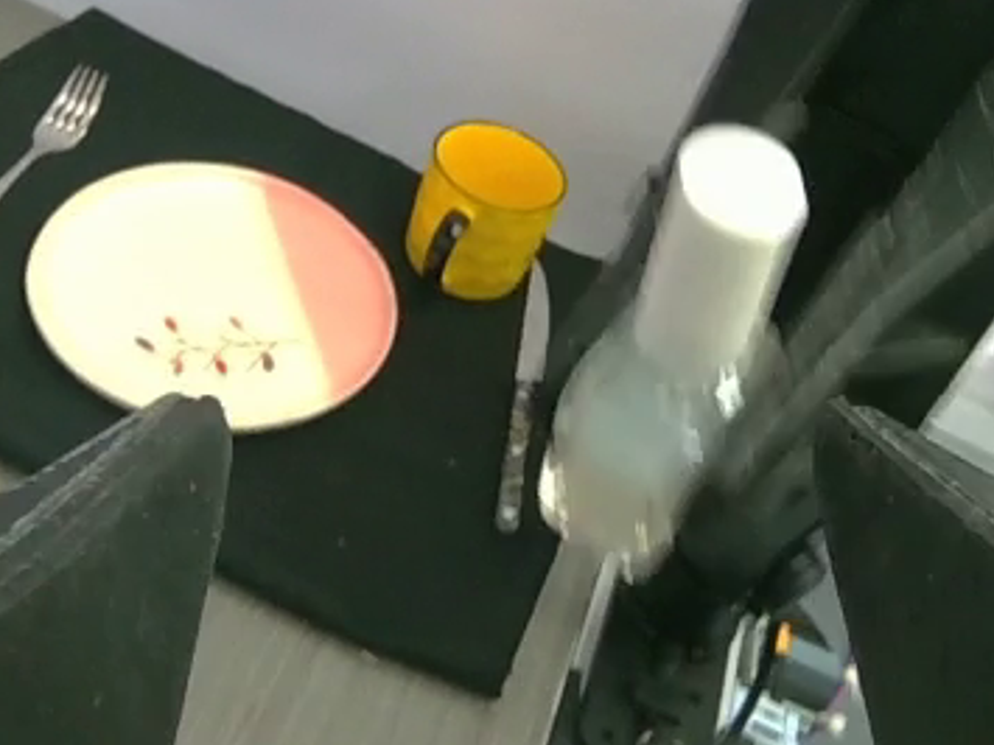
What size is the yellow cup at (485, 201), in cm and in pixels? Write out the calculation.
Physical size ≈ 11.4 cm
Opposite edges: (446, 293), (516, 130)
Size in pixels = √((516 - 446)² + (293 - 130)²) = 177 px
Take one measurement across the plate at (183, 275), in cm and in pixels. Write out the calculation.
Physical size ≈ 20.7 cm
Opposite edges: (31, 256), (393, 330)
Size in pixels = √((393 - 31)² + (330 - 256)²) = 369 px
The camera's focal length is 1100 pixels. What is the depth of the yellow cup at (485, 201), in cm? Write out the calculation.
Distance from the camera = focal length · physical size / size in pixels = 1100 · 11.4 / 177 = 70.8 cm
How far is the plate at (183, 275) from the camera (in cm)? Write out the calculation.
Distance from the camera = focal length · physical size / size in pixels = 1100 · 20.7 / 369 = 61.7 cm
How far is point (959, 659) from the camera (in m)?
0.101
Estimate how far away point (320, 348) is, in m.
0.637
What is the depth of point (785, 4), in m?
0.188
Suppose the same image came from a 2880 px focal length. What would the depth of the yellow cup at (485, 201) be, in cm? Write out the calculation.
Distance from the camera = focal length · physical size / size in pixels = 2880 · 11.4 / 177 = 185.5 cm
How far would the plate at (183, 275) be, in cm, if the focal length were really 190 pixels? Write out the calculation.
Distance from the camera = focal length · physical size / size in pixels = 190 · 20.7 / 369 = 10.7 cm
